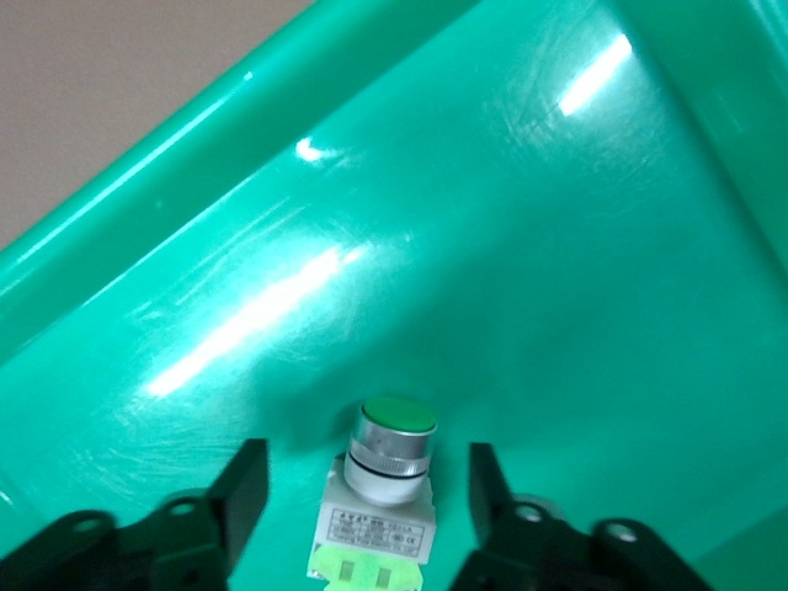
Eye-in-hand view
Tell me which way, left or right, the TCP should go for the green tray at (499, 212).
Right
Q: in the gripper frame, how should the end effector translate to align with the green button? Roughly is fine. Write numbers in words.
Right: nine millimetres and up: twenty-seven millimetres
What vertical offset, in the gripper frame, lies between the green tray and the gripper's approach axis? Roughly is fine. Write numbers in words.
Up: ninety-two millimetres
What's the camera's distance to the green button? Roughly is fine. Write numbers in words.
One hundred fifty-three millimetres
